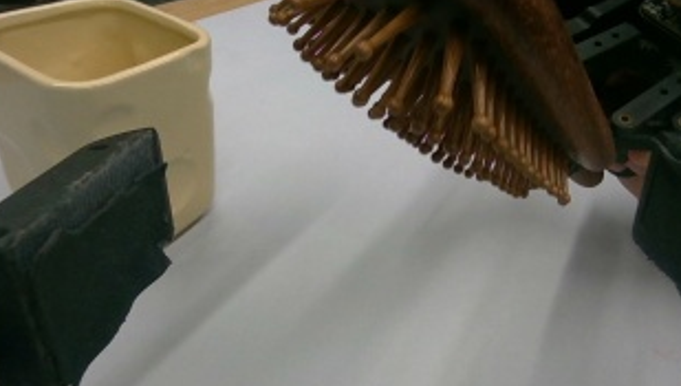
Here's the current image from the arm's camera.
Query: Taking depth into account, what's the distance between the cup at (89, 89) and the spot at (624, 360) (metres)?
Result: 0.286 metres
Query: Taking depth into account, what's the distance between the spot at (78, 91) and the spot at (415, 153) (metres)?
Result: 0.249 metres
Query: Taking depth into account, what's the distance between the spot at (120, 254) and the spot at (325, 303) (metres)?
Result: 0.187 metres
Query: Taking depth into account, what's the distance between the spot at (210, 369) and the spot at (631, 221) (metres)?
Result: 0.304 metres
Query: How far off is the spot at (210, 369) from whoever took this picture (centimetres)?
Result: 22.0 centimetres
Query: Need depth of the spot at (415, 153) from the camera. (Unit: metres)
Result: 0.374 metres
